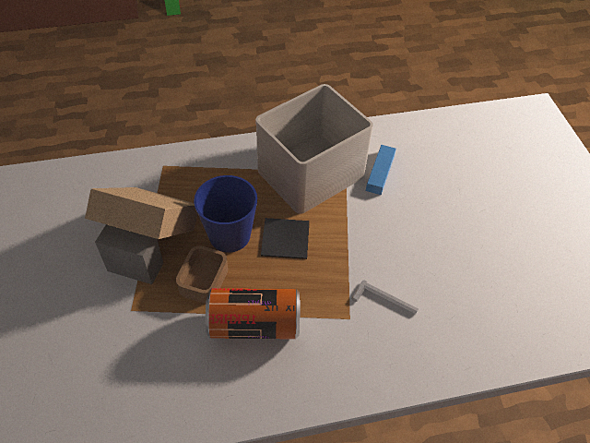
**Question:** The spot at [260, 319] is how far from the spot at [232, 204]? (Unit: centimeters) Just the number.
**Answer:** 21

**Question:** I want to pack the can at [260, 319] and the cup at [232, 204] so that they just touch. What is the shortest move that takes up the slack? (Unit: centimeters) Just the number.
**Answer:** 8

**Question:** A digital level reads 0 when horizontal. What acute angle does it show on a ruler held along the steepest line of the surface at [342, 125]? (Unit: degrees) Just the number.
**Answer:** 90

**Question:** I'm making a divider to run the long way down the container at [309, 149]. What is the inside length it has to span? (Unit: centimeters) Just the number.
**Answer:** 13

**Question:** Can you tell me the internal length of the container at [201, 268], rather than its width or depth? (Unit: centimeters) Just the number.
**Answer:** 6

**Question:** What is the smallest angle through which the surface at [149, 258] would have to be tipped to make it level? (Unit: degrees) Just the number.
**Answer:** 90

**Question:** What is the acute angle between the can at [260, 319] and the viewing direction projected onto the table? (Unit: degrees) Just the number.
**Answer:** 88

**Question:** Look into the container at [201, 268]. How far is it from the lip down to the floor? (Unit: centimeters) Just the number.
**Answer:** 2

